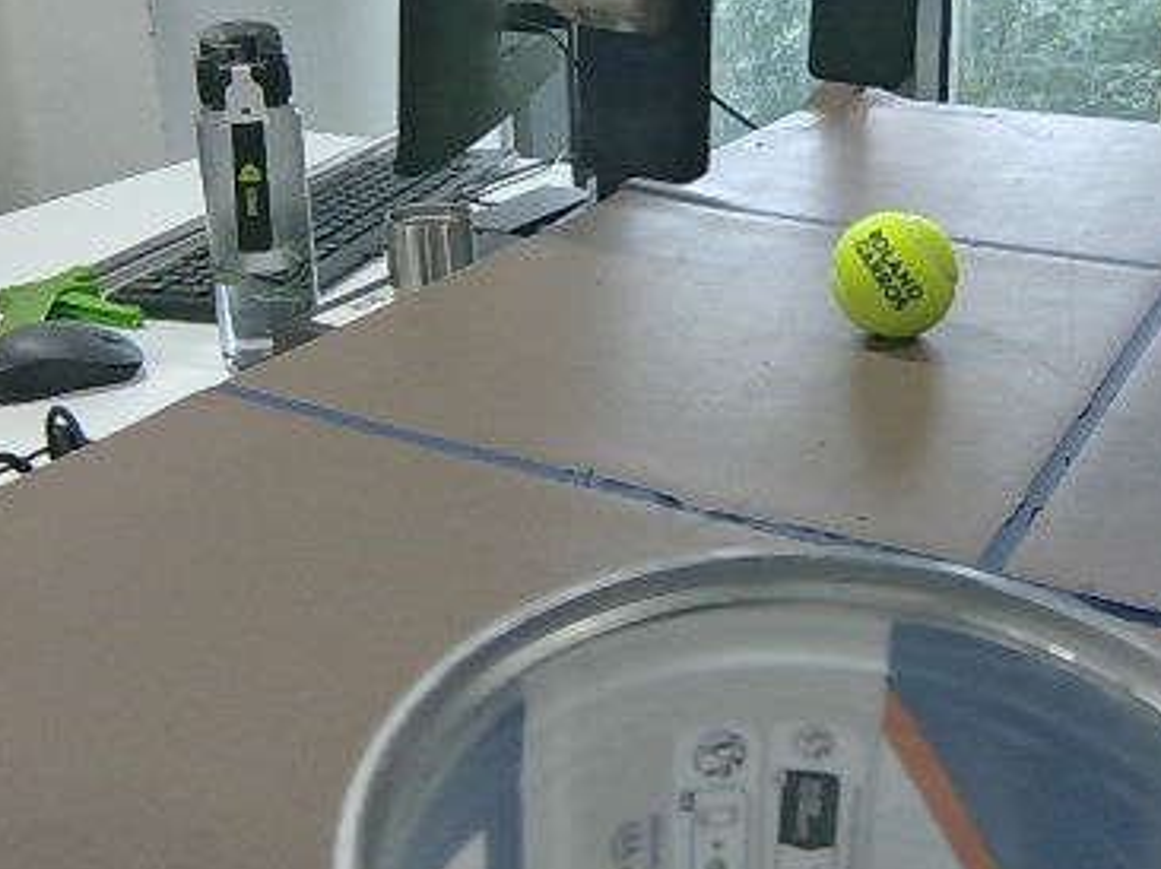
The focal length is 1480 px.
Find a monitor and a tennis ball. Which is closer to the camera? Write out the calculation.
Monitor: at (467, 74), depth ≈ 107.6 cm
Tennis ball: at (892, 264), depth ≈ 76.3 cm
Depths: 76.3 < 107.6
Closer: tennis ball
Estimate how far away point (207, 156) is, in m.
0.968
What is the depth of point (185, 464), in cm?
65.7
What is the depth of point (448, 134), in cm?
105.0
